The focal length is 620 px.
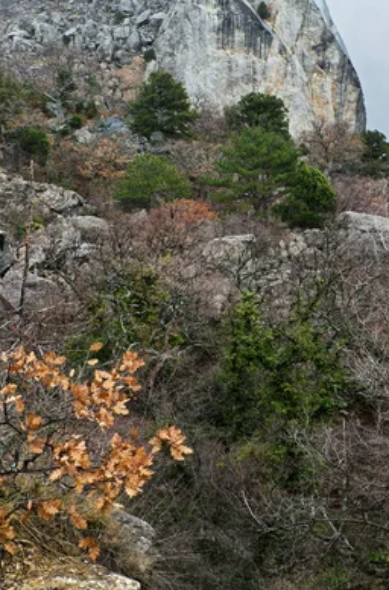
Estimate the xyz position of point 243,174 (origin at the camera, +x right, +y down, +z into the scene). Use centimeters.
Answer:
(209, -510, 2564)

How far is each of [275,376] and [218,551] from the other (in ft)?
13.0

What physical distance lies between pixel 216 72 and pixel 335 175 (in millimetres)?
16411

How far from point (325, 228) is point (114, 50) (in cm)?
3806

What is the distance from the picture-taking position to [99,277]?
17.5 meters

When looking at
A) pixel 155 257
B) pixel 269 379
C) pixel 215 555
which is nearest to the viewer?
pixel 215 555

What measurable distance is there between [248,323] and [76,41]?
47251 millimetres

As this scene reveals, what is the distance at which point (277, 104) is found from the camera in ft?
120

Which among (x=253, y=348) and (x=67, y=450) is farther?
(x=253, y=348)

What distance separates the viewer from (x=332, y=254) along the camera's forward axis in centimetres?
1827

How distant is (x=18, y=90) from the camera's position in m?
34.0

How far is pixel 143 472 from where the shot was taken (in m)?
3.14

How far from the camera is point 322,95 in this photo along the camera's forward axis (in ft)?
168

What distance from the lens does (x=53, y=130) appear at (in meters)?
34.3

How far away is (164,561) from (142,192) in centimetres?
1938

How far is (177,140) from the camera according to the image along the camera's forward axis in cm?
3526

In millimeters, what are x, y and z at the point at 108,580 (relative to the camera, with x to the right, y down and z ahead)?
(-427, 1426, 3206)

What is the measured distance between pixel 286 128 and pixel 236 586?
98.9ft

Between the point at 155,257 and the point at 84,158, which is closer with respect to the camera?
the point at 155,257

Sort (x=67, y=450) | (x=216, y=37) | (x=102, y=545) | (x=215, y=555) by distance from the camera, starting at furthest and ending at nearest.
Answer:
(x=216, y=37)
(x=215, y=555)
(x=102, y=545)
(x=67, y=450)

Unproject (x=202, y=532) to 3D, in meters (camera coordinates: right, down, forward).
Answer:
(0.16, 4.27, 11.38)

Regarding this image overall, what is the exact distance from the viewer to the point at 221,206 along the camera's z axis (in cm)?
2688

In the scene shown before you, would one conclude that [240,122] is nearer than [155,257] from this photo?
No
